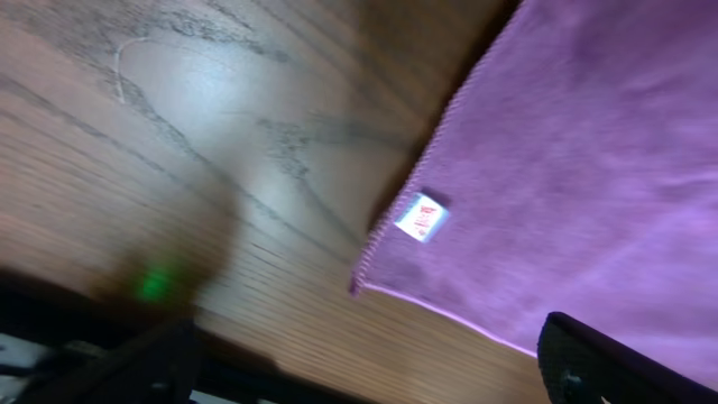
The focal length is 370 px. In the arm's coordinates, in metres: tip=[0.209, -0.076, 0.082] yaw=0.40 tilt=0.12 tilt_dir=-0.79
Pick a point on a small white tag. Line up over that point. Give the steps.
Small white tag: at (420, 222)
Going straight down, the gripper lands at: (352, 167)
Offset right in the picture ~ 0.034 m
Offset up in the picture ~ -0.025 m
Picture right, in the arm's axes = (cos(yaw), sin(yaw)) = (cos(0.40), sin(0.40)) = (0.921, 0.389)
Picture up, in the arm's axes = (-sin(yaw), cos(yaw)) = (-0.389, 0.921)
Move = offset right * picture right + offset up * picture up = 0.034 * (0.921, 0.389) + (-0.025) * (-0.389, 0.921) = (0.041, -0.010) m
Goal = tip + move = (0.209, -0.076) + (0.041, -0.010) = (0.250, -0.086) m
Length of the move = sqrt(0.041**2 + (-0.010)**2) = 0.042 m
Already lined up (within 0.02 m)? 0.042 >= 0.02, so no
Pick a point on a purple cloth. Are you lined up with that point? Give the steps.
Purple cloth: at (567, 166)
Going straight down, the gripper lands at: (352, 167)
Offset right in the picture ~ 0.104 m
Offset up in the picture ~ 0.002 m
Picture right, in the arm's axes = (cos(yaw), sin(yaw)) = (cos(0.40), sin(0.40)) = (0.921, 0.389)
Picture up, in the arm's axes = (-sin(yaw), cos(yaw)) = (-0.389, 0.921)
Move = offset right * picture right + offset up * picture up = 0.104 * (0.921, 0.389) + 0.002 * (-0.389, 0.921) = (0.095, 0.042) m
Goal = tip + move = (0.209, -0.076) + (0.095, 0.042) = (0.304, -0.034) m
Length of the move = sqrt(0.095**2 + 0.042**2) = 0.104 m
Lined up (within 0.02 m)? 0.104 >= 0.02, so no
